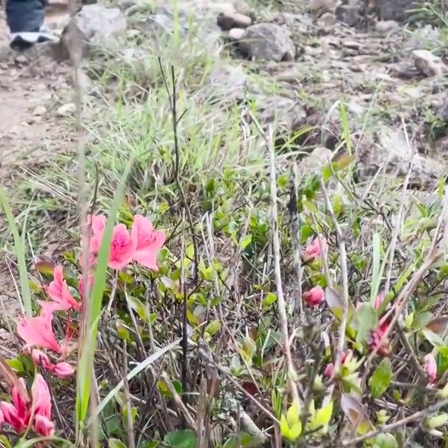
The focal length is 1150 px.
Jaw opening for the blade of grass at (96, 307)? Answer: 1.0 cm
